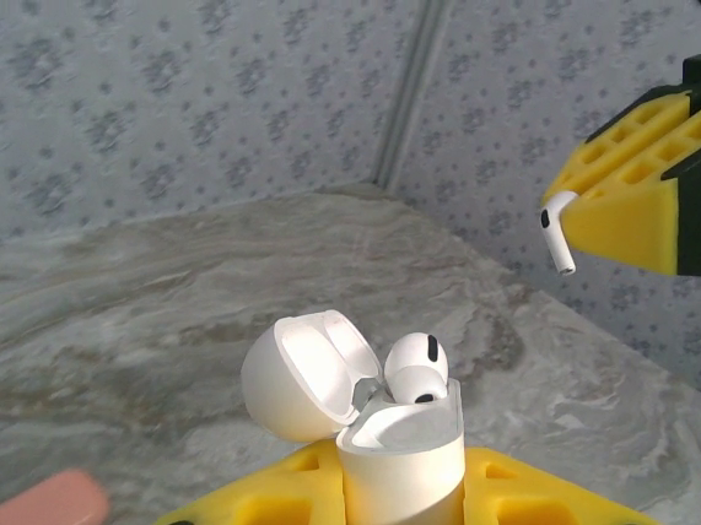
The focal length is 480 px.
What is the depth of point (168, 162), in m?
0.576
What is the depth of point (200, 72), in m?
0.544
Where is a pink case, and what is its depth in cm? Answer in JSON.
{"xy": [55, 514], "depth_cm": 27.5}
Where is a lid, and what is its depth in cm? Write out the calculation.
Pixel: (303, 368)
Opposite edges: (264, 333), (353, 421)
Size in the image = sqrt((353 - 264)**2 + (421 - 333)**2) = 125 px
Physical size ~ 2.3 cm
Distance from the camera = focal length * physical size / size in the image = 480 * 2.3 / 125 = 8.8 cm
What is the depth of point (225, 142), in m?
0.623
